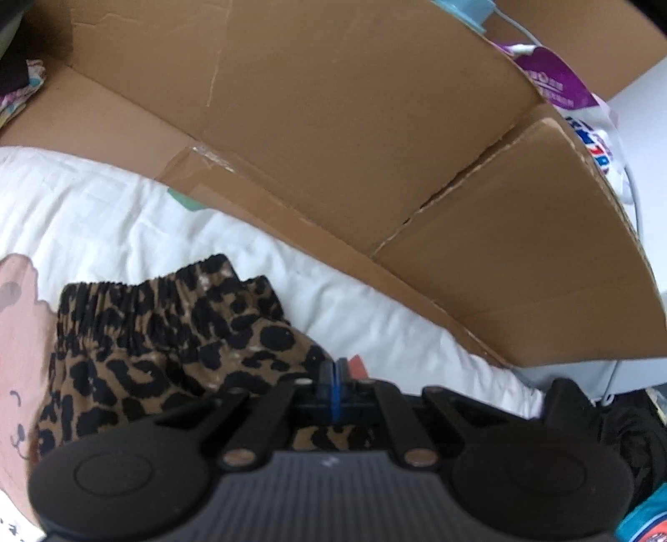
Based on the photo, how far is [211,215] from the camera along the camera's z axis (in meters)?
0.224

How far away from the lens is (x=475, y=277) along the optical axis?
248 mm

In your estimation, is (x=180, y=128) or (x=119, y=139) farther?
(x=180, y=128)

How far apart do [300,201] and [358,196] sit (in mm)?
54

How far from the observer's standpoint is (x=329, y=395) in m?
0.102

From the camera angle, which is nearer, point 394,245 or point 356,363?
point 356,363

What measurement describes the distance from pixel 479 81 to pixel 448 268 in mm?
162

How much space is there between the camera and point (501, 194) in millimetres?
172

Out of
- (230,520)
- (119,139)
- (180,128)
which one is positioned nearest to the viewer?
(230,520)

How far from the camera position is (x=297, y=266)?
24.0 cm

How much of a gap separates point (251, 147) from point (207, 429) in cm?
26.1

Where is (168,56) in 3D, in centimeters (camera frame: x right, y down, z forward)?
(-15.9, -22.9, 19.7)

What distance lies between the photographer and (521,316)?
25.2 cm

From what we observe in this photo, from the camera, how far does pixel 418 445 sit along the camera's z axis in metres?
0.061

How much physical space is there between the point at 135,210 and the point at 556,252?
12.69 inches

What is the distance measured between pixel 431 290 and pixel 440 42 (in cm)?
22.2

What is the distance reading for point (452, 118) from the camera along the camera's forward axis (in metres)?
0.167

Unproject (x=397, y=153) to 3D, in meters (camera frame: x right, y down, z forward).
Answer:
(0.050, -0.106, 0.213)

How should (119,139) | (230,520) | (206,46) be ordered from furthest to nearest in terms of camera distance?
(119,139)
(206,46)
(230,520)

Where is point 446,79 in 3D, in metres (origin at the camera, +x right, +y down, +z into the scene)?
(0.072, -0.134, 0.147)

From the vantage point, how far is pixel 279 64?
18.4cm

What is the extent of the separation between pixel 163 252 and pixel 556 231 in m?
0.282
